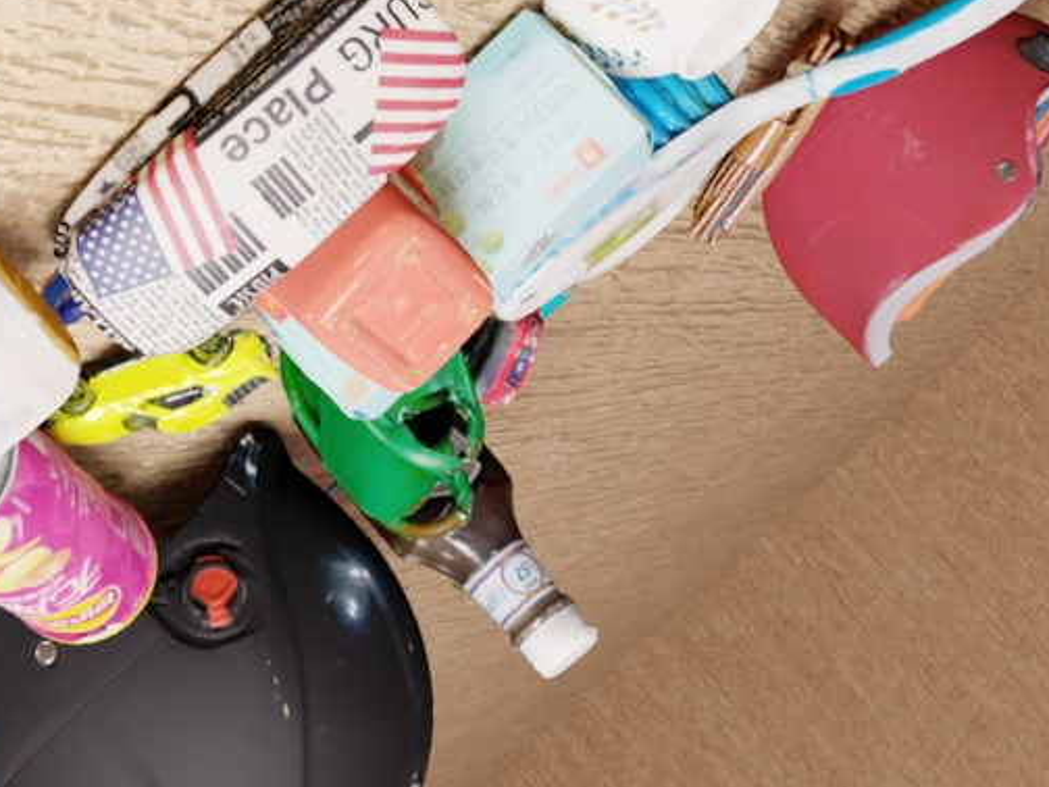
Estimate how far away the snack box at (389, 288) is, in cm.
73.2
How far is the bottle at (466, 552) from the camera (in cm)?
98.8
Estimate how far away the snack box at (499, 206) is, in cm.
81.1
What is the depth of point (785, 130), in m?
1.027
